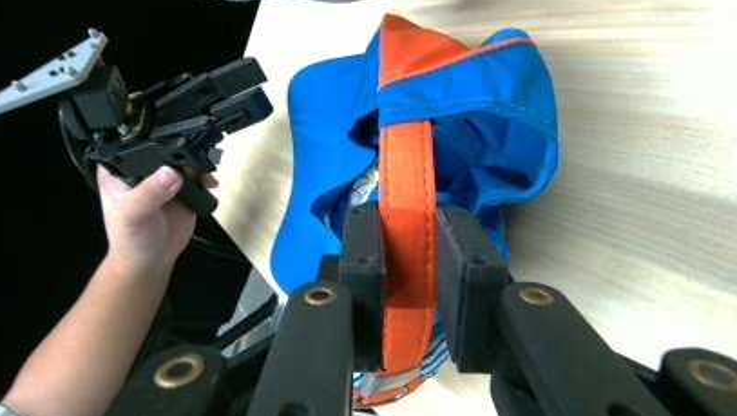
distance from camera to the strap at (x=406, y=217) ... 4.3 inches
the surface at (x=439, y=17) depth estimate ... 9.9 inches
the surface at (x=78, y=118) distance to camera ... 10.8 inches
